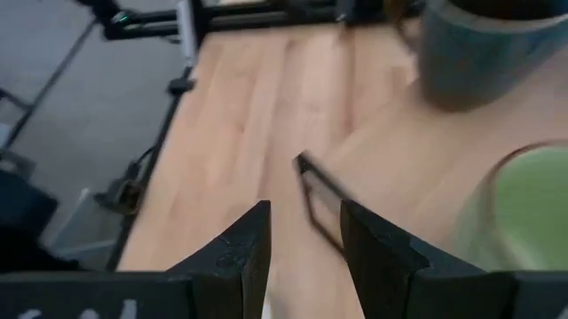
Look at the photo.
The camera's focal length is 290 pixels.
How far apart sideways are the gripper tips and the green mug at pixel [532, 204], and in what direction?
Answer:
right by 0.143 meters
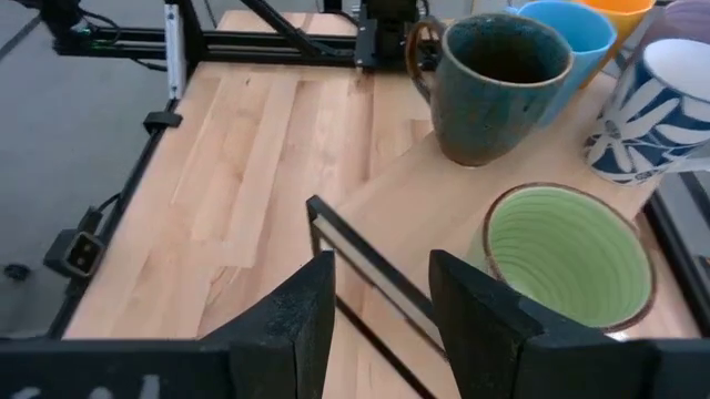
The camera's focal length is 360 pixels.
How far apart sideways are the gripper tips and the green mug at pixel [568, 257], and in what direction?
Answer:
right by 0.125 meters
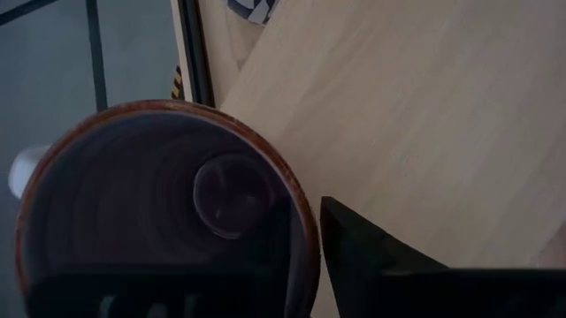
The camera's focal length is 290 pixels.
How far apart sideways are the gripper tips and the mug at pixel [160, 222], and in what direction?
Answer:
left by 0.074 meters
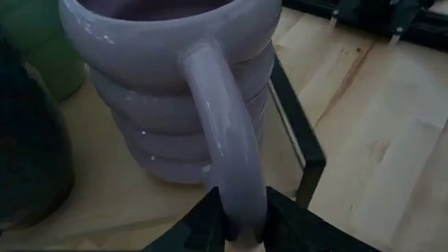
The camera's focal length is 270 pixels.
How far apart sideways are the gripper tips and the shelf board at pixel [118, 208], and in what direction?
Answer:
left by 0.072 meters
